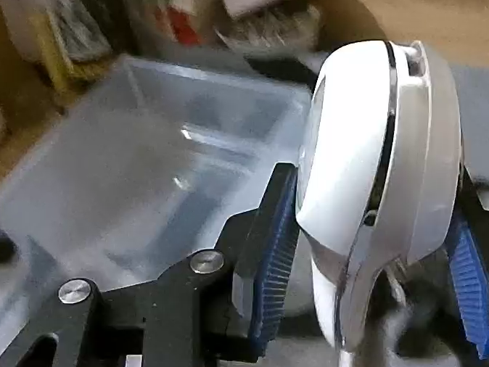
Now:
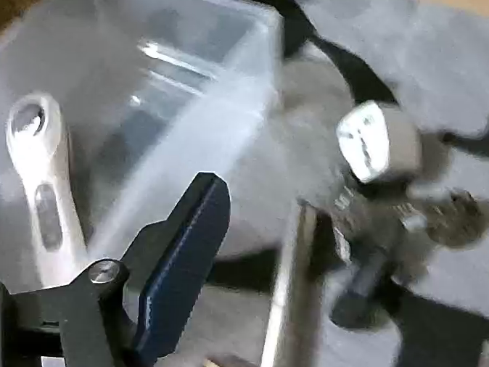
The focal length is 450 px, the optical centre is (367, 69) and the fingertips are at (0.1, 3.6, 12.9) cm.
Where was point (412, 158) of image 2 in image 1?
[449, 204]
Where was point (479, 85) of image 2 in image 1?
out of view
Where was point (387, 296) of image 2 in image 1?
[443, 328]
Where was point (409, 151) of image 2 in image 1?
[445, 197]
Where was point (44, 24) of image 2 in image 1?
[92, 116]
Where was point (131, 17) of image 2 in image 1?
[172, 105]
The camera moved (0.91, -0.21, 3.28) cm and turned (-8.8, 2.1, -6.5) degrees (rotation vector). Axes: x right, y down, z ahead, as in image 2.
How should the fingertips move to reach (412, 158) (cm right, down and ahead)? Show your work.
Match in image 1: (449, 204)
Lens distortion: too large to triangulate
Depth by eye ≈ 24.9 cm
Right of the camera = (x − centre x) × depth / focal length = (412 − 367) × 24.9 / 450 = 2.5 cm
Down from the camera = (y − centre y) × depth / focal length = (158 − 69) × 24.9 / 450 = 4.9 cm
From the fingertips = (right, down, depth) − fingertips = (2.5, 4.9, 24.9) − (0.1, 3.6, 12.9) = (2.4, 1.3, 12.0) cm
Between the fingers? no
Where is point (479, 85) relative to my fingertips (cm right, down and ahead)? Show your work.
Match in image 1: out of view, so can't triangulate
Depth by eye ≈ 32.4 cm
Right of the camera ≈ 8.3 cm
Down from the camera ≈ 1.1 cm
From the fingertips = (right, down, depth) − fingertips = (8.3, 1.1, 32.4) − (0.1, 3.6, 12.9) = (8.2, -2.5, 19.5) cm
Between the fingers? no
